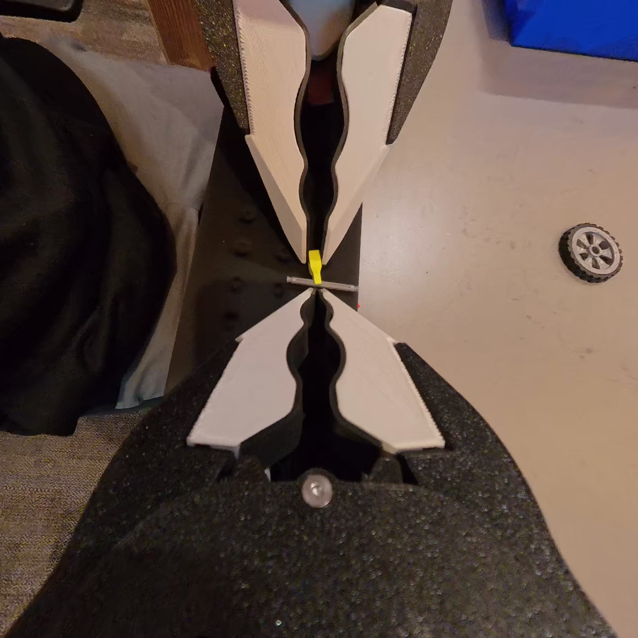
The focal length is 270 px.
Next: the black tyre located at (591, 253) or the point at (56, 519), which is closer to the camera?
the black tyre located at (591, 253)
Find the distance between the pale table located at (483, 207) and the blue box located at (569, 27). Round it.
about 8 in
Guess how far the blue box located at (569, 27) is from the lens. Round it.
about 9 in
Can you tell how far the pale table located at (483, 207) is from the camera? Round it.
about 8 in
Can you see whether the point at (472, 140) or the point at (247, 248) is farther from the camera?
the point at (472, 140)
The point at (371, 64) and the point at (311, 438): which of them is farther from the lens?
the point at (311, 438)
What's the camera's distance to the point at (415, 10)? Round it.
about 4 in
